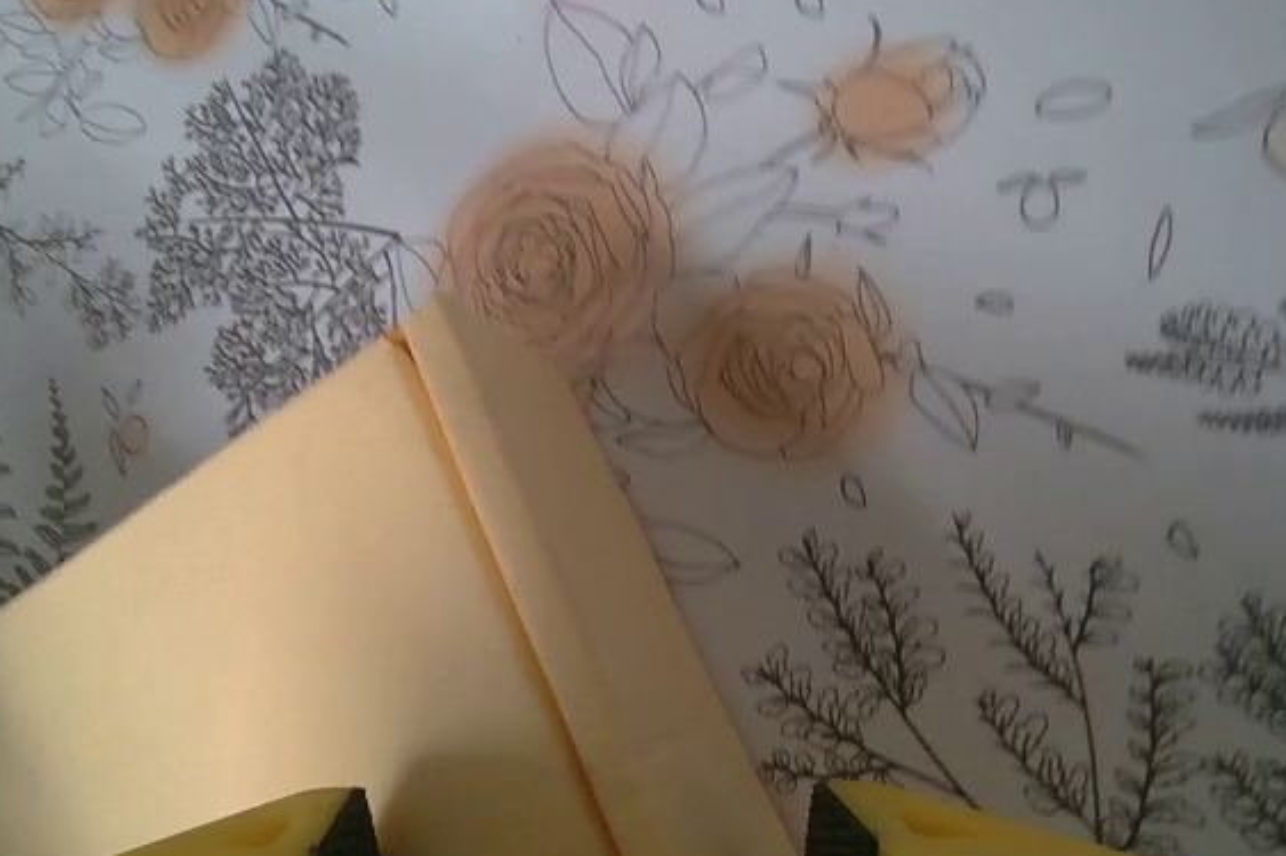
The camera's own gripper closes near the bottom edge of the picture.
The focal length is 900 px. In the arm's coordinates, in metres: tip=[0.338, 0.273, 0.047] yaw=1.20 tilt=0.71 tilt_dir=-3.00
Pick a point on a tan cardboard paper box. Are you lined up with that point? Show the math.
Tan cardboard paper box: pixel (400, 596)
Where the gripper would land if lowered straight down: (593, 827)
Gap right in the image: about -0.019 m
Gap up in the image: about 0.024 m
Image right, in the arm's axes = (cos(yaw), sin(yaw)) = (cos(1.20), sin(1.20)) = (0.362, 0.932)
Image up, in the arm's axes = (-sin(yaw), cos(yaw)) = (-0.932, 0.362)
Move = gap right * image right + gap up * image up = -0.019 * (0.362, 0.932) + 0.024 * (-0.932, 0.362) = (-0.029, -0.009) m
Goal = tip + move = (0.338, 0.273) + (-0.029, -0.009) = (0.309, 0.264) m
Distance to move = sqrt((-0.029)^2 + (-0.009)^2) = 0.030 m
Lined up (within 0.02 m)? 0.030 >= 0.02, so no
